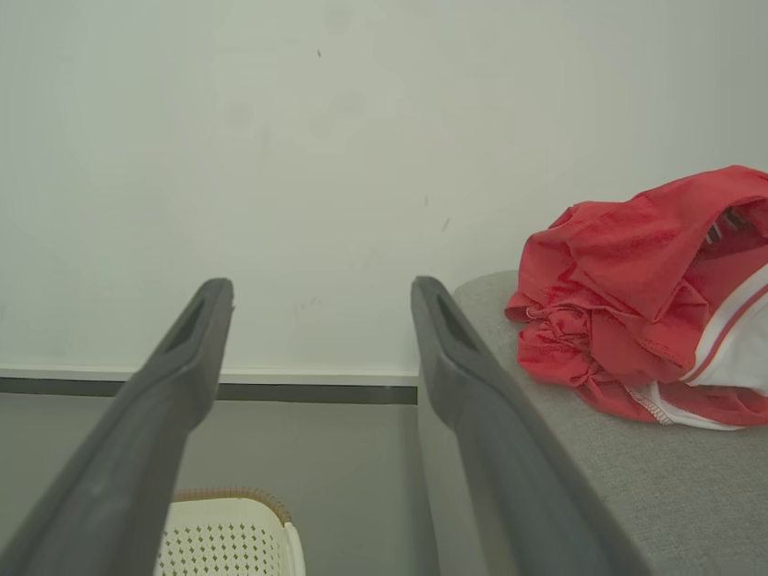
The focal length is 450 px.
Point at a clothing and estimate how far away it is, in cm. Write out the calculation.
Position in the image: (668, 298)
Endpoints: (649, 421), (681, 179)
Size in the image = √((681 − 649)² + (421 − 179)²) = 244 px
Actual size ≈ 16.3 cm
Distance from the camera = focal length × actual size / size in the image = 450 × 16.3 / 244 = 30.1 cm
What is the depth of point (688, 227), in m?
0.267
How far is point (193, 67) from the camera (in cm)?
61.7
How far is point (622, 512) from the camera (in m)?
0.259
